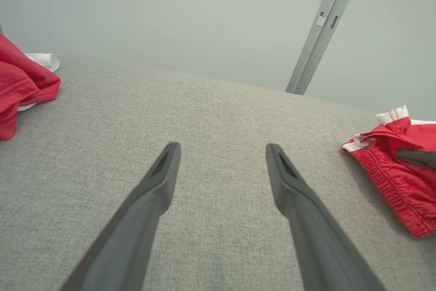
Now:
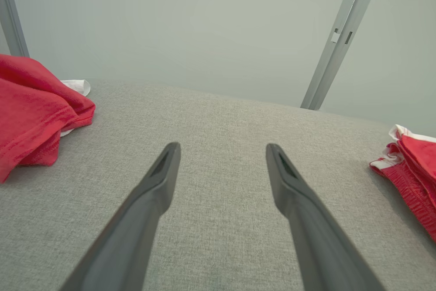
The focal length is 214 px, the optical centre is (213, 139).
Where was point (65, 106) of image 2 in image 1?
[24, 78]
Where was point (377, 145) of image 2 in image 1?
[352, 128]
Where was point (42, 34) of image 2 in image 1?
[15, 9]
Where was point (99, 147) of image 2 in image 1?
[61, 122]
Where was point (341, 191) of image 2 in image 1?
[309, 170]
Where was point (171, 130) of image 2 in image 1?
[141, 107]
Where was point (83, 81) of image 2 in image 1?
[49, 55]
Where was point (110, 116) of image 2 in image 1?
[77, 91]
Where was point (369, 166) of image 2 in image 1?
[341, 148]
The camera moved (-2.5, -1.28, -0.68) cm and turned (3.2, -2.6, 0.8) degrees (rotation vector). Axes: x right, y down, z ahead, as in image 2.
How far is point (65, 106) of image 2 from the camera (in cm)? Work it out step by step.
Same point in image 1: (24, 78)
Lens distortion: too large to triangulate
Depth: about 24.1 cm
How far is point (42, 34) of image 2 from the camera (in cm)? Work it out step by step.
Same point in image 1: (15, 9)
Lens distortion: too large to triangulate
Depth: about 66.7 cm
